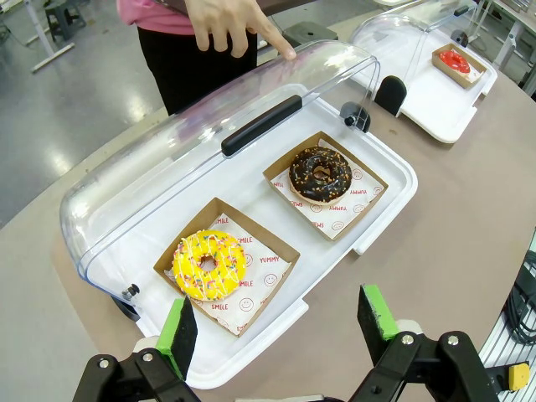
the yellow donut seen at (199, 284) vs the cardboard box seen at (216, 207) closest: The yellow donut
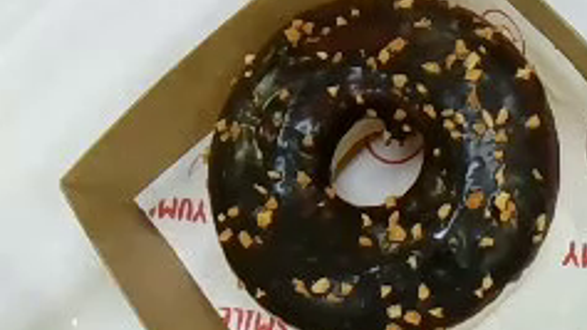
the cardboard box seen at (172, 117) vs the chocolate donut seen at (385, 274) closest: The chocolate donut
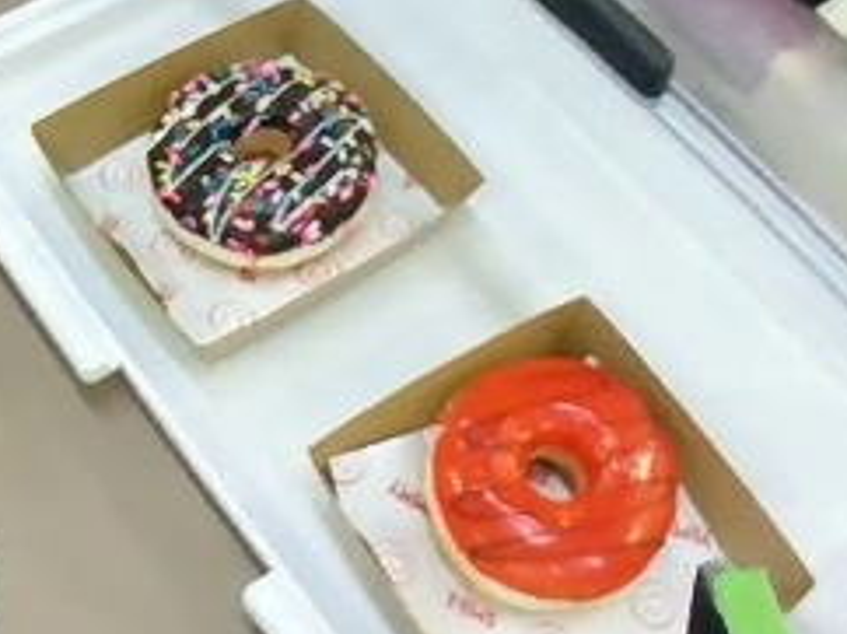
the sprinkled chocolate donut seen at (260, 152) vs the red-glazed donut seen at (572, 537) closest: The red-glazed donut
